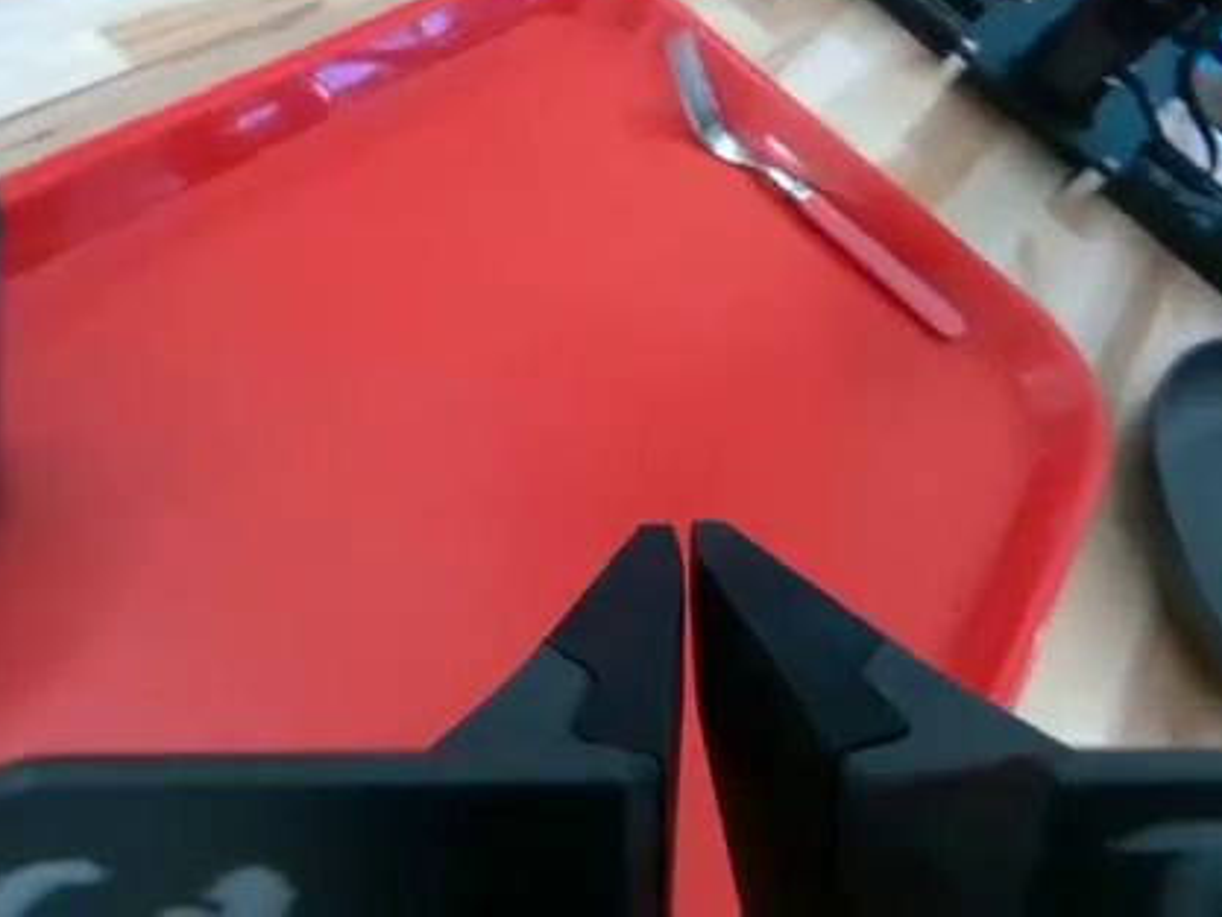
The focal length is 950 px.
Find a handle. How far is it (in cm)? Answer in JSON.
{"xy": [889, 270], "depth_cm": 44.7}
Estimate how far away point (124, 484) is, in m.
0.279
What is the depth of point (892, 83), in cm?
55.0
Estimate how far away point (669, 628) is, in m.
0.077
